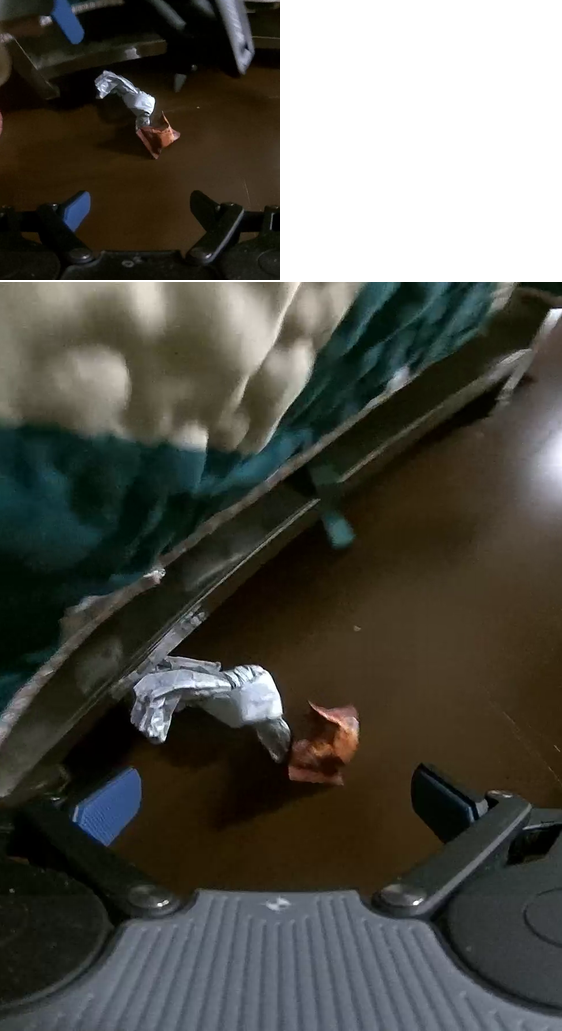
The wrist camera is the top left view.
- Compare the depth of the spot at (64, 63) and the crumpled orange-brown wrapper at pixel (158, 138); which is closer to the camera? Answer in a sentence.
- Of the spot at (64, 63) and the crumpled orange-brown wrapper at pixel (158, 138), the camera is closer to the spot at (64, 63).
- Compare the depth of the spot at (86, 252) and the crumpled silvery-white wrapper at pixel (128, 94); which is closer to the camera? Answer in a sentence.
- Of the spot at (86, 252) and the crumpled silvery-white wrapper at pixel (128, 94), the camera is closer to the spot at (86, 252).
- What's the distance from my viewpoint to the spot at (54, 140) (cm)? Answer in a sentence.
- The estimated depth of the spot at (54, 140) from the camera is 37.2 cm.
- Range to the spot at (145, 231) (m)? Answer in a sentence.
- Along the camera's viewing axis, the spot at (145, 231) is 0.306 m out.
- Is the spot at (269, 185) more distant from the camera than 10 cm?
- Yes.
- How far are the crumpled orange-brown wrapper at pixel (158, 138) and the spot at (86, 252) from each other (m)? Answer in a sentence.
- The direct distance between the crumpled orange-brown wrapper at pixel (158, 138) and the spot at (86, 252) works out to 0.273 m.
